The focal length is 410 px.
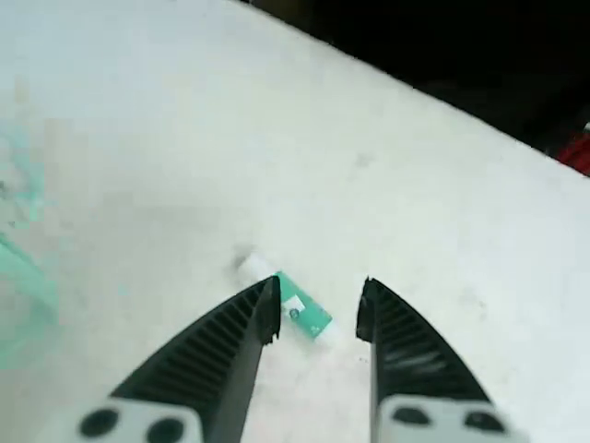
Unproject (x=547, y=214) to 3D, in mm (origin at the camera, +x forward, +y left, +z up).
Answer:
(344, -201, 6)

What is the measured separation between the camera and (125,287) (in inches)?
10.73

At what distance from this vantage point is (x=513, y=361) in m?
0.29

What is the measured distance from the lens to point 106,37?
355 mm

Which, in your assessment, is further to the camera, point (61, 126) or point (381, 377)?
point (61, 126)

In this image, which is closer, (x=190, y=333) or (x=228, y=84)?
(x=190, y=333)

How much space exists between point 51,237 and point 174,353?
234mm

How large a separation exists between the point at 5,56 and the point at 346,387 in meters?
0.36

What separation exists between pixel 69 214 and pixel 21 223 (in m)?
0.03

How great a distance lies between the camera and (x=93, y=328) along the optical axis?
0.852 ft

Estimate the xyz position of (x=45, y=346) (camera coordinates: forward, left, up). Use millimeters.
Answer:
(251, 155, -75)

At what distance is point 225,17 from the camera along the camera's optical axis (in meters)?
0.38

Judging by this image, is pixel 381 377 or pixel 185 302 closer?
pixel 381 377

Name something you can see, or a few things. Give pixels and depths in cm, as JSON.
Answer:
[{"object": "glue stick", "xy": [297, 307], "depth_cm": 27.0}]

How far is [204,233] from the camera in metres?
0.30

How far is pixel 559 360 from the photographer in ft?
0.98

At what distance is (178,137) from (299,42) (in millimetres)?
144

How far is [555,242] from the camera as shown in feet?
1.10
